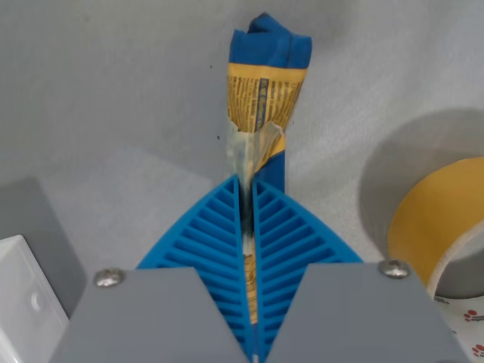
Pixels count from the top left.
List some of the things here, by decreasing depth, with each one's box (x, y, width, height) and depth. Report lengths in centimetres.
1. white plastic box: [0, 235, 68, 128]; 21.0 cm
2. yellow tape roll: [387, 157, 97, 139]; 19.6 cm

